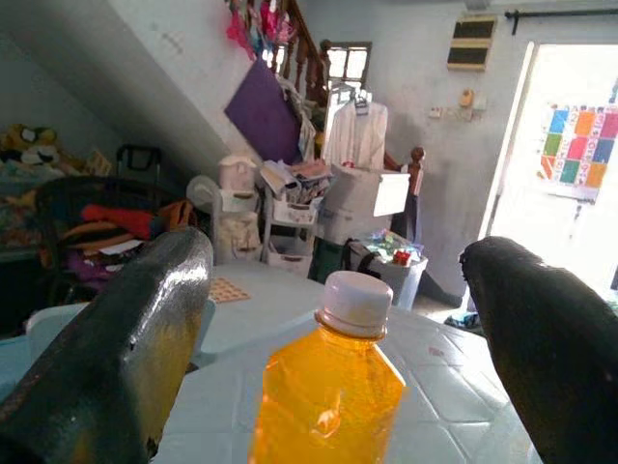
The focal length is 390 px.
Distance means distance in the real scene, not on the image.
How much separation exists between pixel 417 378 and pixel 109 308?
0.498m

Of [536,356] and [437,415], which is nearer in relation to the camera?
[536,356]

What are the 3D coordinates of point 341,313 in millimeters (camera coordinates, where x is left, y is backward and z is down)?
(-12, -147, 32)

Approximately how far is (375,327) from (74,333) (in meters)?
0.109

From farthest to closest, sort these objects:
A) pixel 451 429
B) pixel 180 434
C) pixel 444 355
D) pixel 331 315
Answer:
1. pixel 444 355
2. pixel 451 429
3. pixel 180 434
4. pixel 331 315

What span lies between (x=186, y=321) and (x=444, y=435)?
1.316ft

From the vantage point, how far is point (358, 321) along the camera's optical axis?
0.146m

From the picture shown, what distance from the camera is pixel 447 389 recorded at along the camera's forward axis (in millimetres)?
485

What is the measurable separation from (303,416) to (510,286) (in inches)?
3.88

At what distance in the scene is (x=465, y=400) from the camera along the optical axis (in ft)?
1.526

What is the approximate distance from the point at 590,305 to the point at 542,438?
0.089 feet

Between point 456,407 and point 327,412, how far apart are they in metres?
0.370

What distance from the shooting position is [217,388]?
39.7 centimetres

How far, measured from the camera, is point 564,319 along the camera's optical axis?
0.065 metres

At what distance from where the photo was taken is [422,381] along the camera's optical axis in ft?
1.611

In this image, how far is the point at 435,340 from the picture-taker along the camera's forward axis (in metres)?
0.624

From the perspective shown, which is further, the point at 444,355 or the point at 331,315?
the point at 444,355

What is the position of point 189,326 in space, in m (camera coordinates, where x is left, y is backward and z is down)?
(0.025, -0.081, 0.020)

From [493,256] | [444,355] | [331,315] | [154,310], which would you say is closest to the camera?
[154,310]

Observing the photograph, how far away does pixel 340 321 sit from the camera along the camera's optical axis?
148 millimetres

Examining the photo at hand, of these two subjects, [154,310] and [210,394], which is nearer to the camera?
[154,310]

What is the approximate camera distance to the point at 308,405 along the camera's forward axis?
0.146 m

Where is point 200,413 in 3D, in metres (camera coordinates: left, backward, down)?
(0.098, -0.354, 0.167)
